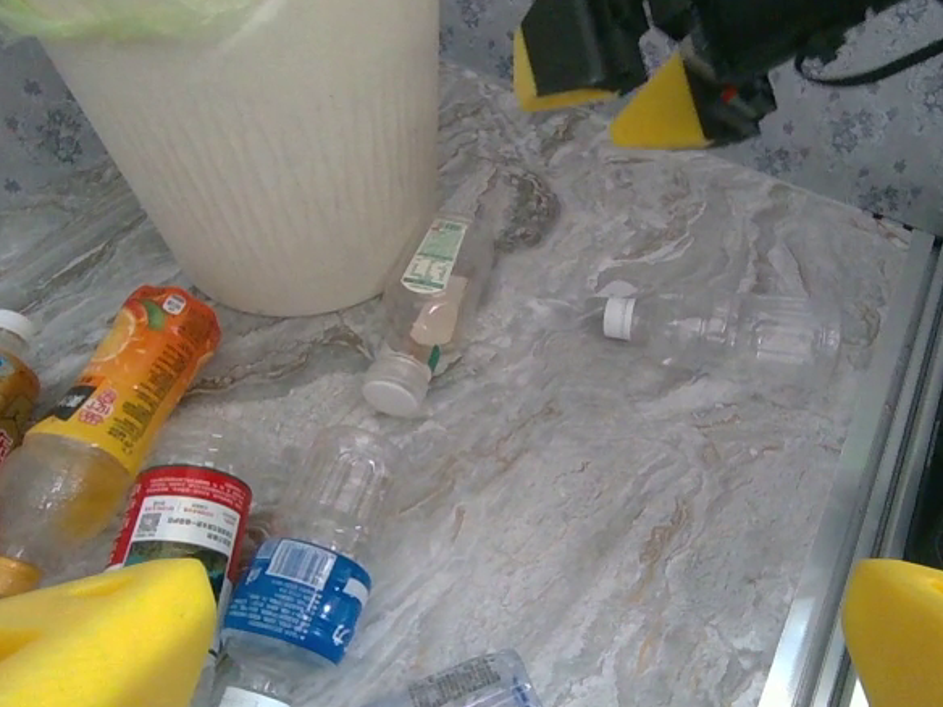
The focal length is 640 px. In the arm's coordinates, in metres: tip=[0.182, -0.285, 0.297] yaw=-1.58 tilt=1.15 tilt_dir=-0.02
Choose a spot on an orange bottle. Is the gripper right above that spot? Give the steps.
Orange bottle: at (115, 397)
Going straight down, the gripper lands: below the image
Error right in the image ~ -0.238 m
Error up in the image ~ 0.188 m
Image right, in the arm's axes = (cos(yaw), sin(yaw)) = (cos(-1.58), sin(-1.58)) = (-0.009, -1.000)
Image up, in the arm's axes = (-sin(yaw), cos(yaw)) = (1.000, -0.009)
Move = error right * image right + error up * image up = -0.238 * (-0.009, -1.000) + 0.188 * (1.000, -0.009) = (0.190, 0.236) m
New position = tip + move = (0.182, -0.285) + (0.190, 0.236) = (0.372, -0.049) m
Length of the move = sqrt(0.190**2 + 0.236**2) = 0.303 m
Lined up (within 0.02 m)? 0.303 >= 0.02, so no
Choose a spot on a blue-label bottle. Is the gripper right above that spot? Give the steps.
Blue-label bottle: at (293, 601)
Going straight down, the gripper lands: below the image
Error right in the image ~ -0.104 m
Error up in the image ~ 0.072 m
Image right, in the arm's axes = (cos(yaw), sin(yaw)) = (cos(-1.58), sin(-1.58)) = (-0.009, -1.000)
Image up, in the arm's axes = (-sin(yaw), cos(yaw)) = (1.000, -0.009)
Move = error right * image right + error up * image up = -0.104 * (-0.009, -1.000) + 0.072 * (1.000, -0.009) = (0.073, 0.103) m
New position = tip + move = (0.182, -0.285) + (0.073, 0.103) = (0.255, -0.182) m
Length of the move = sqrt(0.073**2 + 0.103**2) = 0.126 m
Lined up (within 0.02 m)? 0.126 >= 0.02, so no
